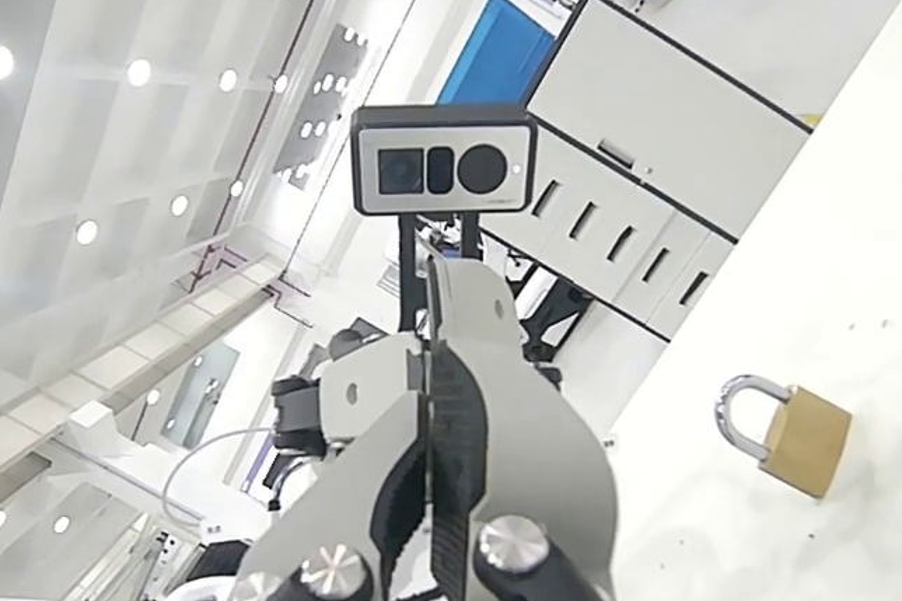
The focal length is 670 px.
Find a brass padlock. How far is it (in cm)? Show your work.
Location: (807, 433)
Endpoints: (761, 468), (800, 389)
Size in pixels = √((800 − 761)² + (468 − 389)²) = 88 px
Real size ≈ 4.1 cm
Distance from the camera = focal length × real size ÷ size in pixels = 670 × 4.1 ÷ 88 = 31.2 cm
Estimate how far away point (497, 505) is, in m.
0.098
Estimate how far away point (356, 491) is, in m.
0.104
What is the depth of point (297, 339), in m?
6.405
